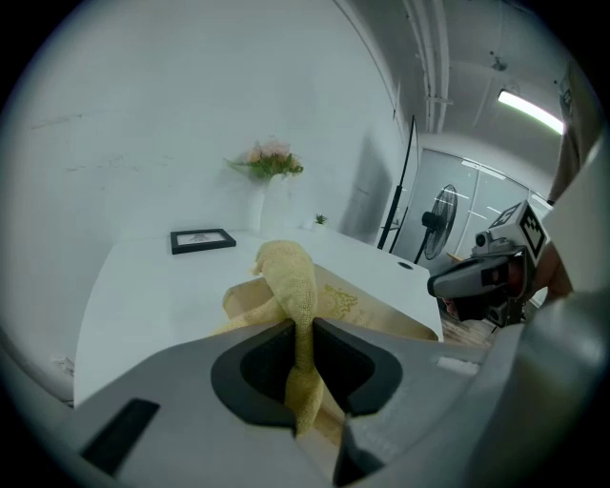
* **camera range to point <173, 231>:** 31.7 centimetres
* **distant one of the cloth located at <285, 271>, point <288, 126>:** point <288, 126>
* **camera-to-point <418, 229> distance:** 214.7 centimetres
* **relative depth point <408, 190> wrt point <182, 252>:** 166.9 centimetres
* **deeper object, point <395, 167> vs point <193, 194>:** point <395, 167>
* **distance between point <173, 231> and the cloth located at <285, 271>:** 40.1 centimetres
